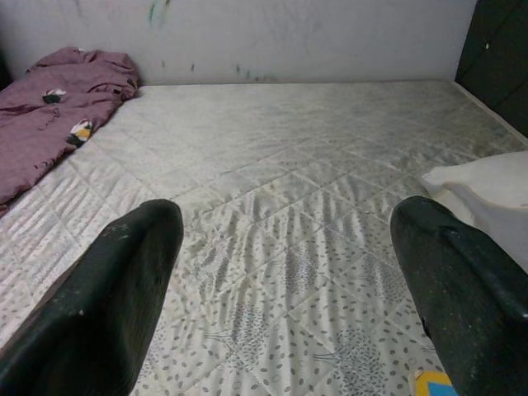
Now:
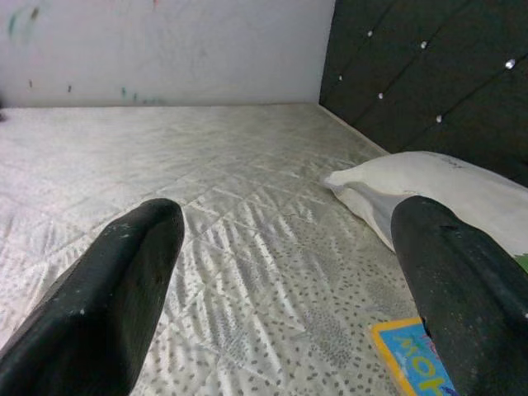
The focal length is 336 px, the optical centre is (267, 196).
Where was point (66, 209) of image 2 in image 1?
[155, 179]
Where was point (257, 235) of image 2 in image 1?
[320, 230]
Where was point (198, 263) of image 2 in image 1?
[247, 250]
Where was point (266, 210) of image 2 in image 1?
[341, 203]
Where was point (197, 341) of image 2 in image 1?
[217, 330]
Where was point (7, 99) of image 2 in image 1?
[147, 78]
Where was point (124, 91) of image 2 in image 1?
[238, 69]
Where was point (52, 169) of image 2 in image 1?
[158, 141]
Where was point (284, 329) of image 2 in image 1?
[310, 343]
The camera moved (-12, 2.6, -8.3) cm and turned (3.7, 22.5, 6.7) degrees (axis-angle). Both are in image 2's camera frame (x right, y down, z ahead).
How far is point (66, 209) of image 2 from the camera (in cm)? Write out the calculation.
Match in image 1: (155, 179)
Lens distortion: small
Corrected for the turn = (155, 179) rotated by (-3.7, -22.5, -6.7) degrees = (-24, 225)
Disparity in x = -24 - 66 = -90 px
Pixels from centre = -24 - 267 = -291 px
Depth = (focal length × move right - pixels from centre × move ahead) / disparity = (336 × (-12) - (-291) × (-8.3)) / (-90) = (-4032 - 2415.3) / (-90) = -6447.3 / (-90) = 71.6 cm
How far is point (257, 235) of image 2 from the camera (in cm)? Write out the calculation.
Match in image 1: (320, 230)
Lens distortion: small
Corrected for the turn = (320, 230) rotated by (-3.7, -22.5, -6.7) degrees = (191, 254)
Disparity in x = 191 - 257 = -66 px
Pixels from centre = 191 - 267 = -76 px
Depth = (focal length × move right - pixels from centre × move ahead) / disparity = (336 × (-12) - (-76) × (-8.3)) / (-66) = (-4032 - 630.8) / (-66) = -4662.8 / (-66) = 70.6 cm
